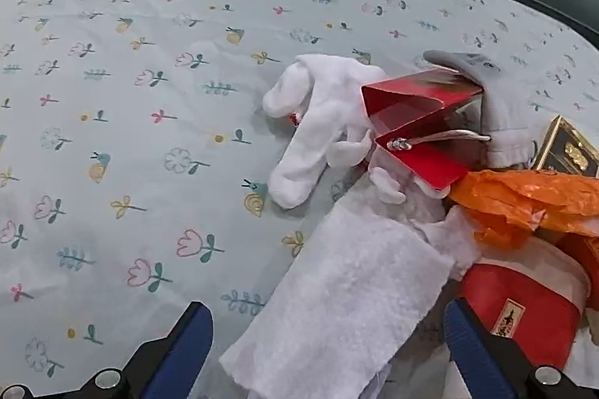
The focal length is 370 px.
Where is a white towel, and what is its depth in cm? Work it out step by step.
Location: (365, 278)
Edges: (291, 267), (399, 348)
Size in pixels = √((399 − 291)² + (348 − 267)²) = 135 px
True size ≈ 5.8 cm
Distance from the camera = focal length × true size / size in pixels = 370 × 5.8 / 135 = 15.9 cm
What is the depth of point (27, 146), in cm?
17.8
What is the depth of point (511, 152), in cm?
19.8
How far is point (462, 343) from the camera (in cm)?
9.9
